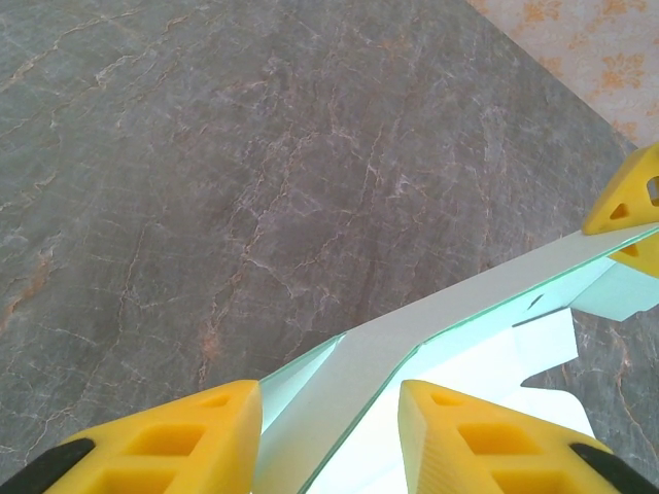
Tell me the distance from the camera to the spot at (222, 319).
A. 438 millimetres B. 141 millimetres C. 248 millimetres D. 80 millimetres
C
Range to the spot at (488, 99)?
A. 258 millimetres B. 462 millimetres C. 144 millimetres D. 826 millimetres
B
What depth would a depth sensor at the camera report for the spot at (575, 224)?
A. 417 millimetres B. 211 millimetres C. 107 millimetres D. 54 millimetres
A
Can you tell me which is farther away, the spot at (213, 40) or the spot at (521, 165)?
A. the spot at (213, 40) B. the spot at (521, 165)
B
